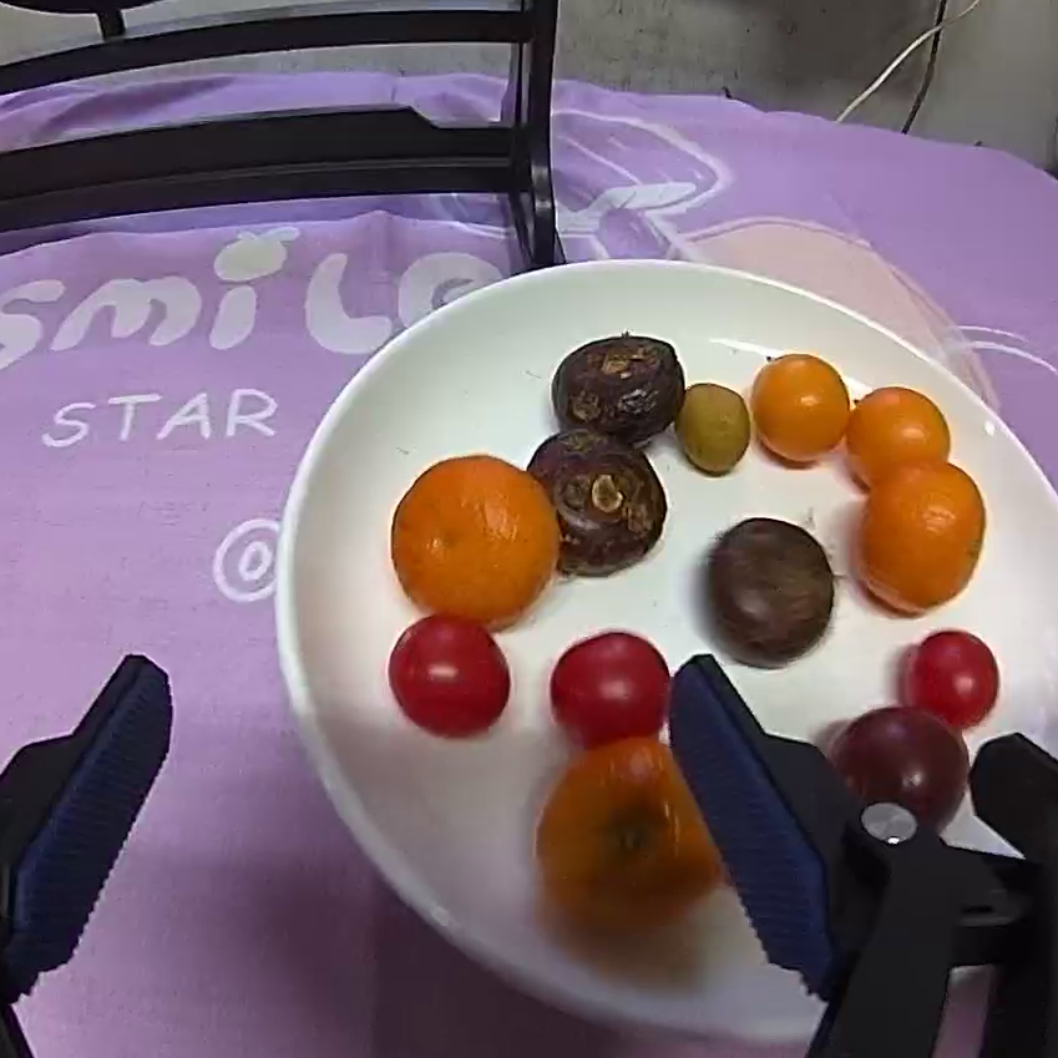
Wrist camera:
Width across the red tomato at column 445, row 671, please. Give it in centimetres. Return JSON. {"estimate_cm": 2.8}
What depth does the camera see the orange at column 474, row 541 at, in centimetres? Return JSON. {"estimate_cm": 18.6}
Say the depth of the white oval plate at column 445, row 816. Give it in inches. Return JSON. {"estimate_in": 6.5}
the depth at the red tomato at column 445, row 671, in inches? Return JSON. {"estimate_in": 6.8}
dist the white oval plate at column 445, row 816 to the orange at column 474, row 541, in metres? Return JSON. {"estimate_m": 0.067}
